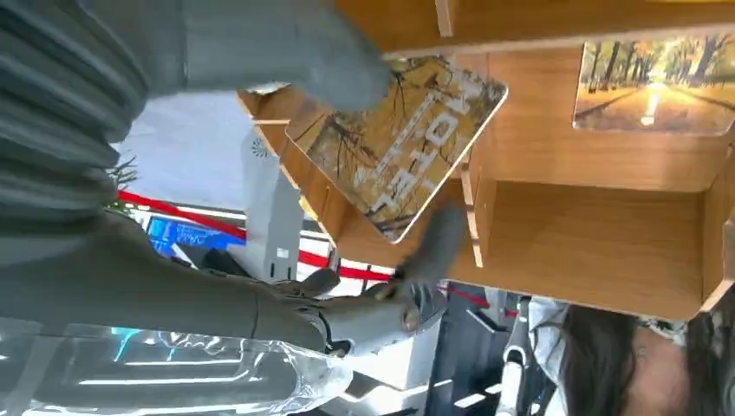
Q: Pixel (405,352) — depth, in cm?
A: ~511.5 cm
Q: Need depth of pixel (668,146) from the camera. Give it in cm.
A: ~16.5 cm
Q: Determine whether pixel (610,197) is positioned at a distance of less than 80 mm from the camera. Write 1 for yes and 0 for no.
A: 0
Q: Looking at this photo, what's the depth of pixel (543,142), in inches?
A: ~7.4 in
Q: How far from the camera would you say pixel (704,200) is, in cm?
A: ~17.8 cm
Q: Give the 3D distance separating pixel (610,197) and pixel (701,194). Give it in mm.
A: ~37 mm
